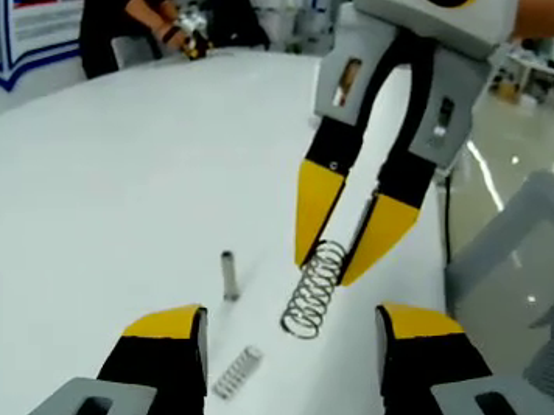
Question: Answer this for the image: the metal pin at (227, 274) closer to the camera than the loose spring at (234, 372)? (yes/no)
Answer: no

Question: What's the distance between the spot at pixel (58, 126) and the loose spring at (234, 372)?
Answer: roughly 72.9 cm

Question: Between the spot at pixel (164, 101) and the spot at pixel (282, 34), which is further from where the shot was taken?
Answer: the spot at pixel (282, 34)

